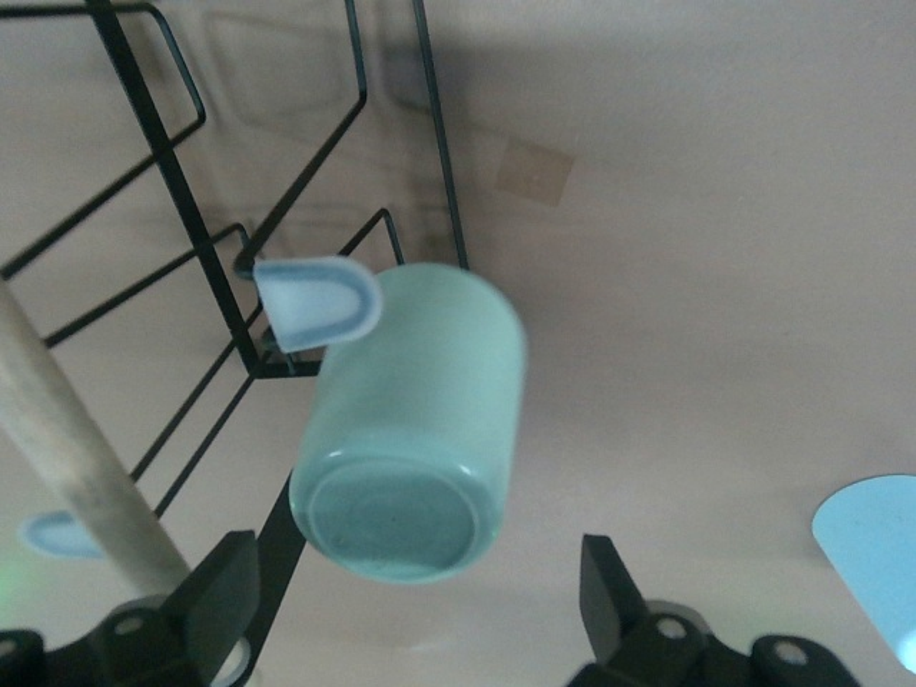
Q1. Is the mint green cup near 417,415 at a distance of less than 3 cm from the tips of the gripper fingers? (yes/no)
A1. No

